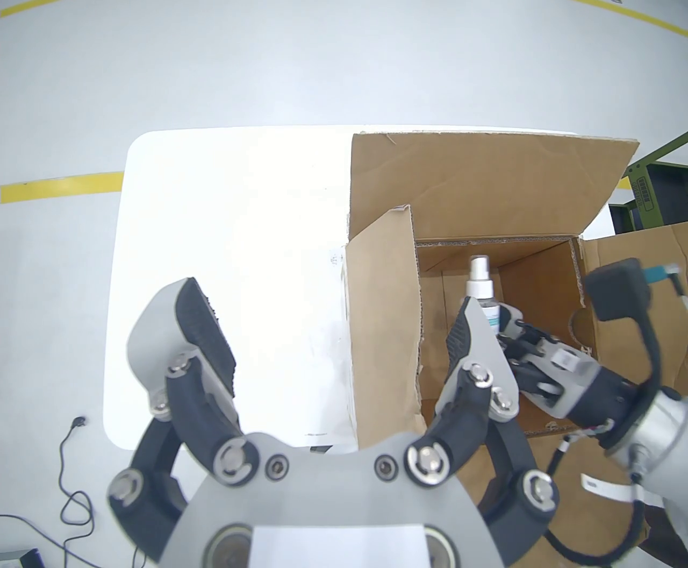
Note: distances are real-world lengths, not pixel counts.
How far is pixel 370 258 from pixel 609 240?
1.052 ft

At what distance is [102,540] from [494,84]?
120.2 cm

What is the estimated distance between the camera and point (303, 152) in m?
0.506

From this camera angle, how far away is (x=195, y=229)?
47.3cm

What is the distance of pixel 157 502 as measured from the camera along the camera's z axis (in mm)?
63

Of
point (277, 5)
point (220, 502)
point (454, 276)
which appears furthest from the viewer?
point (277, 5)

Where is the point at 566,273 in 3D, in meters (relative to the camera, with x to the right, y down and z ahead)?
(0.315, -0.018, 0.332)

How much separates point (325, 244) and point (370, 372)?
290mm

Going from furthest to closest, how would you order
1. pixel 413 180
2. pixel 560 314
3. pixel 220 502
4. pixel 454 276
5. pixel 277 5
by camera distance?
pixel 277 5 → pixel 454 276 → pixel 560 314 → pixel 413 180 → pixel 220 502

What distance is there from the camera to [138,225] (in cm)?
47.1

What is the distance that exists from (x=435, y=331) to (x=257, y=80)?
64.0 cm

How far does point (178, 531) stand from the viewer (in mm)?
49

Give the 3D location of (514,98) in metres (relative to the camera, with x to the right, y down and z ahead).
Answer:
(0.419, -0.435, 0.558)

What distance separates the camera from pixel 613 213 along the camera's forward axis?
52.3cm

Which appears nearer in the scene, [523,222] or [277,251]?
[523,222]

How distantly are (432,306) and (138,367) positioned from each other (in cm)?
44.6

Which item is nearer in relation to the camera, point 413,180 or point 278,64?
point 413,180

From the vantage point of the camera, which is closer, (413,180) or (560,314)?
(413,180)

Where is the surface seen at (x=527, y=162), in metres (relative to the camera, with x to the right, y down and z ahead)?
(0.192, -0.122, 0.243)

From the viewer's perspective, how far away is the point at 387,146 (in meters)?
0.226

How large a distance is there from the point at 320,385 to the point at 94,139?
699 mm

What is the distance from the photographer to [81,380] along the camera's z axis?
42.7 centimetres

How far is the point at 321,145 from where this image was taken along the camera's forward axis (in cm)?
51.0
